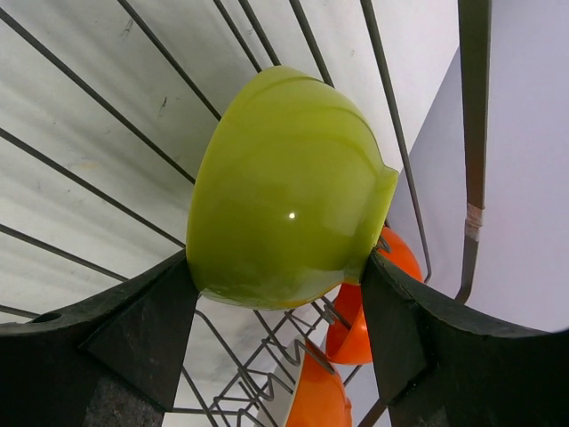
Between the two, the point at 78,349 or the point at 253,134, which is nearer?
the point at 78,349

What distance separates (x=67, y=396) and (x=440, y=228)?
1.202ft

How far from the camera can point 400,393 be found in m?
0.094

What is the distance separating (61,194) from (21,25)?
0.067 metres

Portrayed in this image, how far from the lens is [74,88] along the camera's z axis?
0.138m

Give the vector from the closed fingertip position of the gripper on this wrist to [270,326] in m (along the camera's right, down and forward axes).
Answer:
(-0.013, 0.083, 0.161)

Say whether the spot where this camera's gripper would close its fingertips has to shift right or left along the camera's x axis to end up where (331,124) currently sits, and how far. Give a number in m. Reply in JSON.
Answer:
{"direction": "right", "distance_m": 0.019}

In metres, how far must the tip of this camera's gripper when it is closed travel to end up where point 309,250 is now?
0.034

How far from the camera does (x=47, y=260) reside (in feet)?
0.535

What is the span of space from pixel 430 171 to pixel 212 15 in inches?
11.40

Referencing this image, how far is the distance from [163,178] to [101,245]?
0.046 metres

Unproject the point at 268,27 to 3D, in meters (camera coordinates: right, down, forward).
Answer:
(-0.012, -0.096, 0.180)

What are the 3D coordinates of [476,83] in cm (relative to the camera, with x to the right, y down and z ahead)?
(6.4, -4.4, 11.9)

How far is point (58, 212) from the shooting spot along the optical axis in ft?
0.513

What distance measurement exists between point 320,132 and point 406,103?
0.220m

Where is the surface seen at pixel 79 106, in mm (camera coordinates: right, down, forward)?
(-87, -44, 142)

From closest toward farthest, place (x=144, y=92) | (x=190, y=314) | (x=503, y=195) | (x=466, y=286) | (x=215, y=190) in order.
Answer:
1. (x=215, y=190)
2. (x=190, y=314)
3. (x=144, y=92)
4. (x=466, y=286)
5. (x=503, y=195)

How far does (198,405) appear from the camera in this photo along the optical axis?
31.6 centimetres

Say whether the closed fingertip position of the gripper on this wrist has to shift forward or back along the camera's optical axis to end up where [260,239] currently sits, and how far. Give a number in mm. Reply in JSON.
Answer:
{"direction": "back", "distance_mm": 36}

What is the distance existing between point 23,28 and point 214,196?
0.301ft

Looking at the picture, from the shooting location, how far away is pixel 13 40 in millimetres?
120

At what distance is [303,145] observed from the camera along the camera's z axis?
113 millimetres

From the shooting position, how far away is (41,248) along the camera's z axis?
159 millimetres

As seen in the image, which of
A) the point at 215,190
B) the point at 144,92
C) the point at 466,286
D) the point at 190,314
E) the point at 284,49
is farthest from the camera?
the point at 466,286

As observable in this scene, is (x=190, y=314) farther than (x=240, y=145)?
Yes

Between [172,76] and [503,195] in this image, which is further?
[503,195]

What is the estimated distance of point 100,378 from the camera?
73 millimetres
